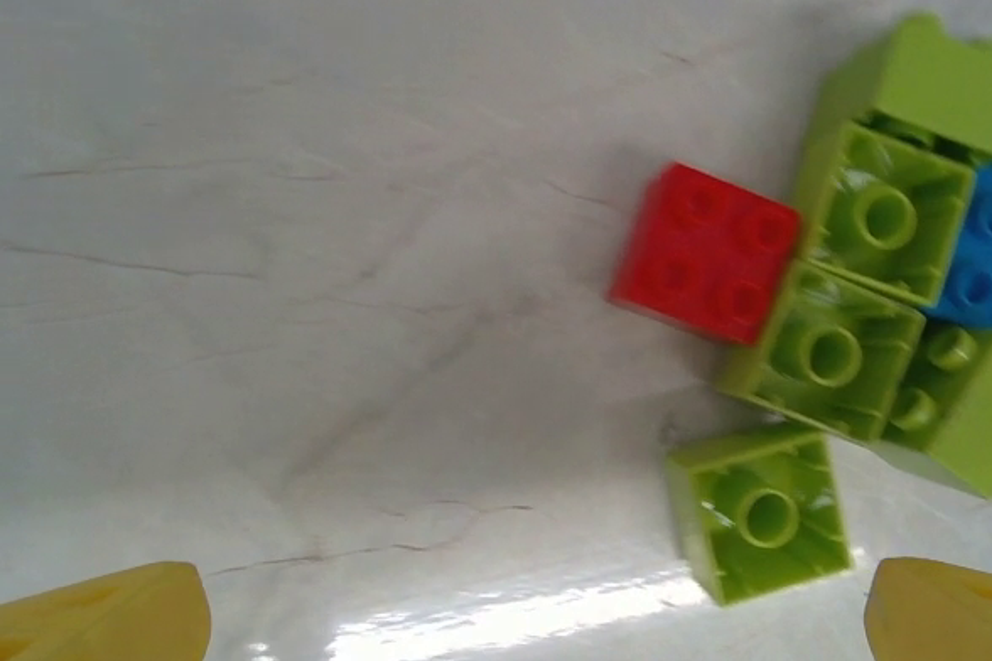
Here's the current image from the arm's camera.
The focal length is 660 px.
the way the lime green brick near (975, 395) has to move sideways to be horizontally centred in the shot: left.
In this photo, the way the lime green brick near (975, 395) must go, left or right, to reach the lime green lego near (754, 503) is left.
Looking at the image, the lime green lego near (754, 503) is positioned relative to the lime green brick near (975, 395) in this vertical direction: down.
